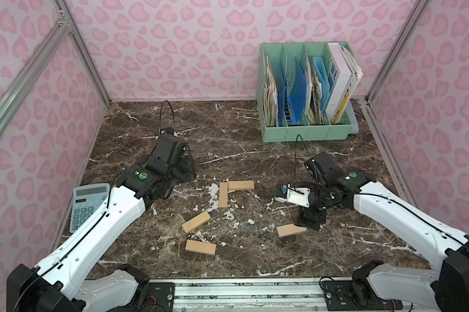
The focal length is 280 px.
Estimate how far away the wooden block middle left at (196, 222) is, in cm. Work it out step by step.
Edges: (183, 229), (209, 214)
Actual size ≈ 9.2 cm
Size in the image = √((209 - 183)² + (229 - 214)²) = 30 px
Distance = focal length · actual size / size in the image = 280 · 9.2 / 30 = 85.9 cm
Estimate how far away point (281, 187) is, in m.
0.73
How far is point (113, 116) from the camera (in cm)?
118.8
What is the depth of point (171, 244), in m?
0.84
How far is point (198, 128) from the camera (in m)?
1.13
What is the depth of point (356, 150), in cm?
106.6
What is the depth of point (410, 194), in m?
0.99
